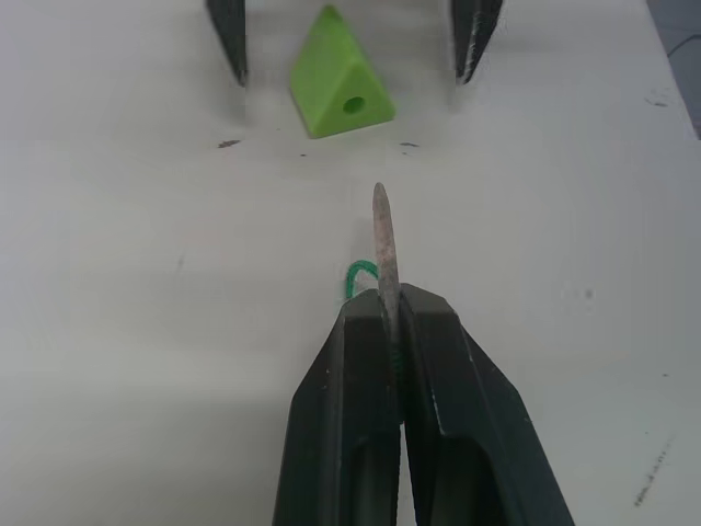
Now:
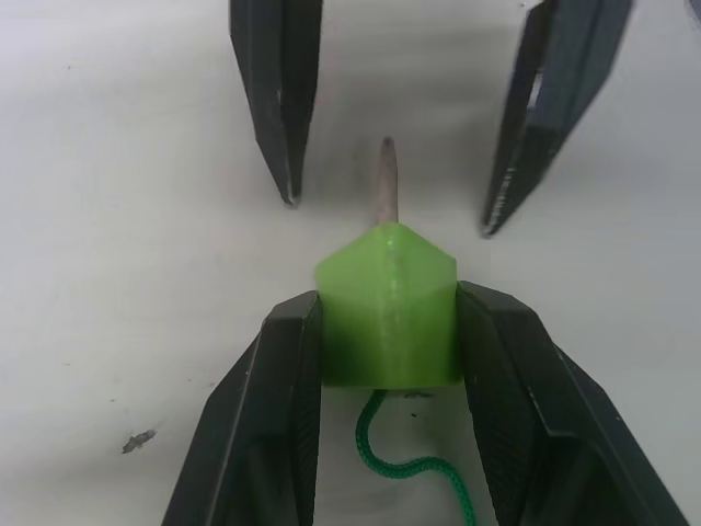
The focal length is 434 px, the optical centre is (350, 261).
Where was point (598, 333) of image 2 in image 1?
[545, 168]
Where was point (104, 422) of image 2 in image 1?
[203, 164]
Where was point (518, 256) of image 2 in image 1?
[500, 119]
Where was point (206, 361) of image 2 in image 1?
[276, 142]
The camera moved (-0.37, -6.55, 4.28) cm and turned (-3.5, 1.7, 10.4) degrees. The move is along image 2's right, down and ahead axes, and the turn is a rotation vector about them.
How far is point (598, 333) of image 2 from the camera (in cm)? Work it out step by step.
Same point in image 1: (545, 168)
Lens distortion: small
Corrected for the turn = (545, 168) rotated by (3.5, -1.7, -10.4) degrees = (511, 108)
Parallax in y = 108 - 333 = -225 px
Pixels from centre = 108 - 261 = -153 px
Depth = (focal length * move down - pixels from centre * move ahead) / parallax = (434 * (-6.55) - (-153) * 4.28) / (-225) = (-2842.7 - (-654.84)) / (-225) = -2187.86 / (-225) = 9.7 cm
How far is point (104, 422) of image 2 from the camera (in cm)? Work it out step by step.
Same point in image 1: (203, 164)
Lens distortion: small
Corrected for the turn = (203, 164) rotated by (3.5, -1.7, -10.4) degrees = (168, 165)
Parallax in y = 165 - 422 = -257 px
Pixels from centre = 165 - 261 = -96 px
Depth = (focal length * move down - pixels from centre * move ahead) / parallax = (434 * (-6.55) - (-96) * 4.28) / (-257) = (-2842.7 - (-410.88)) / (-257) = -2431.82 / (-257) = 9.5 cm
